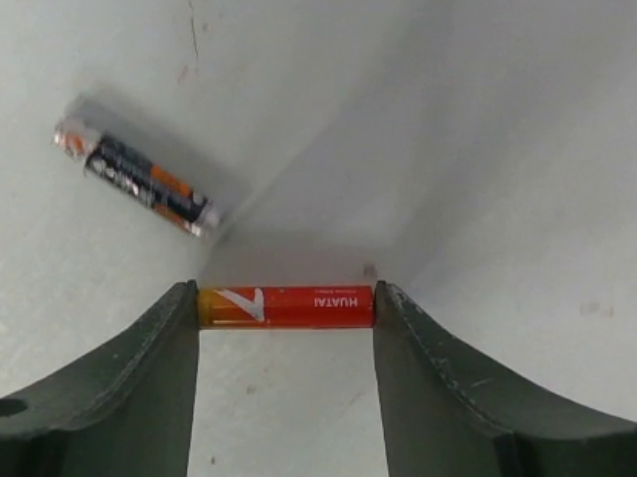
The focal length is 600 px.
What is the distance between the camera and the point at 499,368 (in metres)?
0.093

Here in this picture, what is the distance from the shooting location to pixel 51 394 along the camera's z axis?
0.079 metres

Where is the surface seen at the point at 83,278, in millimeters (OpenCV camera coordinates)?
(-61, 10, 153)

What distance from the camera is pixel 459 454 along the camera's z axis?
7.3cm

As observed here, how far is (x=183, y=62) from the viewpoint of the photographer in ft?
0.440

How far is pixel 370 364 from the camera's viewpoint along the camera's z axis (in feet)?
0.527

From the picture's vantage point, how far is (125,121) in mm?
139

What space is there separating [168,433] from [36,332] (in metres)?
0.073

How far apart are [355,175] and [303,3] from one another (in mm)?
40

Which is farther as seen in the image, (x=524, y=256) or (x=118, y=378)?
(x=524, y=256)

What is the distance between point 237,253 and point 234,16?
0.185ft

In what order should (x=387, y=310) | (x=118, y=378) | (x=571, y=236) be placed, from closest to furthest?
1. (x=118, y=378)
2. (x=387, y=310)
3. (x=571, y=236)

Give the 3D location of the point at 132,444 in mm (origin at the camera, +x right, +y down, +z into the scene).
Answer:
(-26, 29, 83)

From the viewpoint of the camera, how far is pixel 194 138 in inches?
5.51

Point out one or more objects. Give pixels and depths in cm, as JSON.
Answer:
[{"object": "dark grey battery", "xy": [135, 177], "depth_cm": 13.6}, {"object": "red battery", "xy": [286, 307], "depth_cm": 14.1}]

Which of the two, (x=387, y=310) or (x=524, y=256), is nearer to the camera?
(x=387, y=310)

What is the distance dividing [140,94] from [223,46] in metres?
0.022

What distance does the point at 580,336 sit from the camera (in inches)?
6.18
